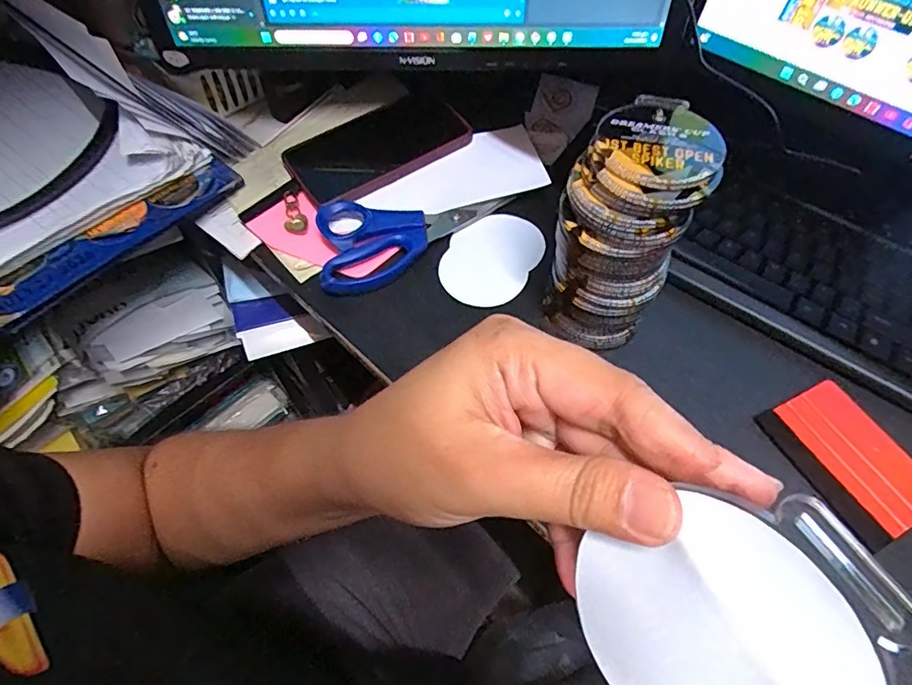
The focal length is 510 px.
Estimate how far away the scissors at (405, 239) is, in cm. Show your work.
Opposite edges: (318, 208), (503, 204)
True size across the view ≈ 16.1 cm
Size in pixels = √((503 − 318)² + (208 − 204)²) = 185 px
Distance = focal length × true size ÷ size in pixels = 510 × 16.1 ÷ 185 = 44.4 cm
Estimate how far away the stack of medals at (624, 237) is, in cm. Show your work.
Opposite edges: (685, 102), (557, 337)
True size across the view ≈ 18.6 cm
Size in pixels = √((685 − 557)² + (337 − 102)²) = 268 px
Distance = focal length × true size ÷ size in pixels = 510 × 18.6 ÷ 268 = 35.4 cm
